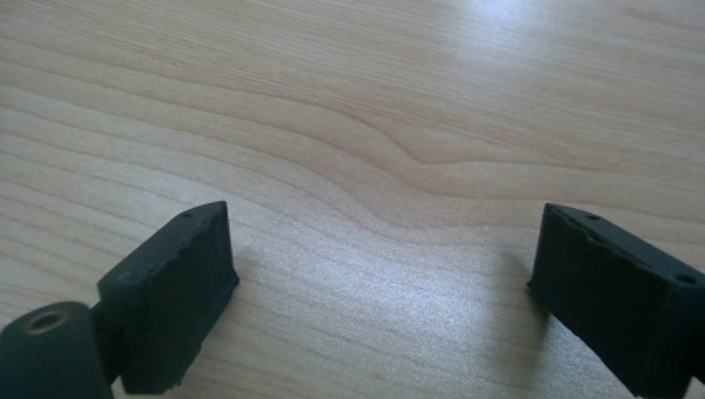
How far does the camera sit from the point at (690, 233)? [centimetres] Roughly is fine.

approx. 12 cm

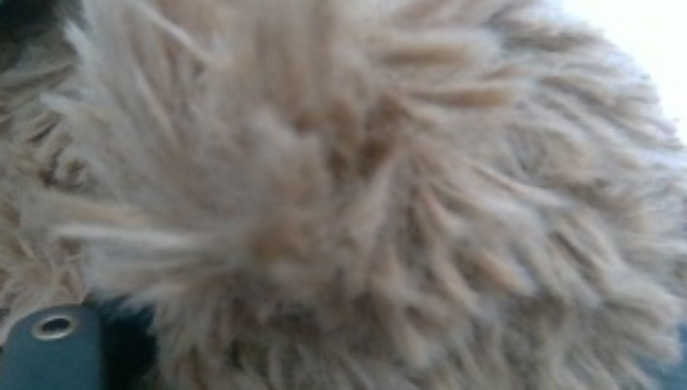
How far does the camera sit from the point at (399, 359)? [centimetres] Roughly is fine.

approx. 7 cm

